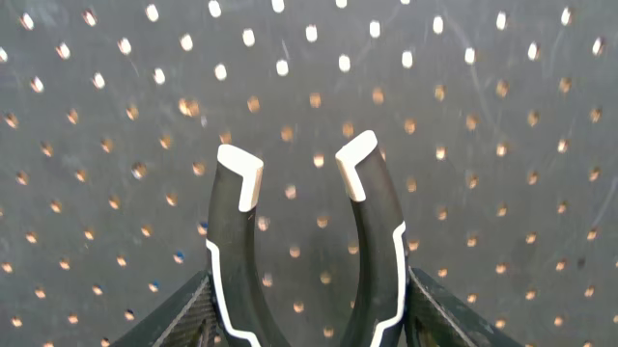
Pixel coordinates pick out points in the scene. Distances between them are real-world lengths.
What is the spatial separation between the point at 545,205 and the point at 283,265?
0.120 m

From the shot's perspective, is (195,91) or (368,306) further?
(195,91)

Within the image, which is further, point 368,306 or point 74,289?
point 74,289

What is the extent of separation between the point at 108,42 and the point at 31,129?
5.1cm

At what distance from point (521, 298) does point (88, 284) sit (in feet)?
0.647

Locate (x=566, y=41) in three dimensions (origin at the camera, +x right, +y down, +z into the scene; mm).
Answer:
(112, -56, 132)

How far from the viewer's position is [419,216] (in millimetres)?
138

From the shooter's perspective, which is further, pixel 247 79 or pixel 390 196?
pixel 247 79

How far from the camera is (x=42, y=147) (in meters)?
0.134

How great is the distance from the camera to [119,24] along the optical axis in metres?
0.130

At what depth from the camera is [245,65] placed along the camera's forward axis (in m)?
0.132

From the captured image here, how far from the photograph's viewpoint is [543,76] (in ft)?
0.437

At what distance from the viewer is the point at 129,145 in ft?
0.441

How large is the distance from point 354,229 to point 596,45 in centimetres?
12.9

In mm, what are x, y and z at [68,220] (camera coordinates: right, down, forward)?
(-104, 20, 137)

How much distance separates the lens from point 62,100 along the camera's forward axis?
0.133m

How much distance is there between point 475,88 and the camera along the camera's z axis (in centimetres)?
13.4
